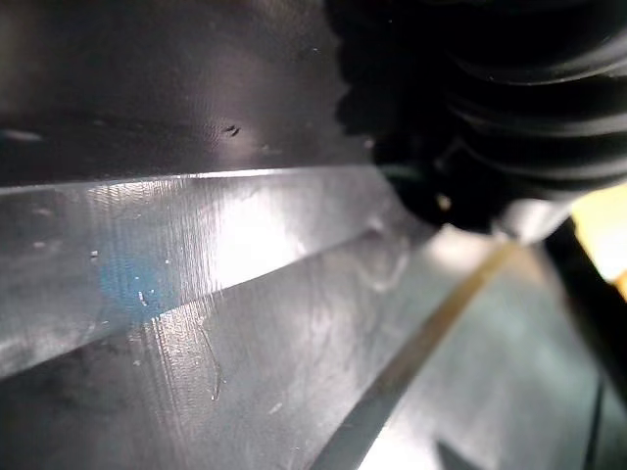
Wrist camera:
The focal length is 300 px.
How far from the point at (222, 446) is the point at (136, 246)? Report lengths in cm. Use a full sentence. Taking depth into account, the point at (136, 246) and the point at (222, 446) are 4.0 centimetres apart.
the depth at the point at (283, 167)? Report lengths in cm. Use a full sentence. The scene depth at the point at (283, 167) is 7.0 centimetres.
From the camera, how far is the point at (222, 446)? Report lengths in cm. Use a full sentence. The photo places the point at (222, 446) at a depth of 5.6 centimetres.
Distance from camera to the point at (136, 246): does it exceed 10 centimetres? Write 1 for yes and 0 for no. 0
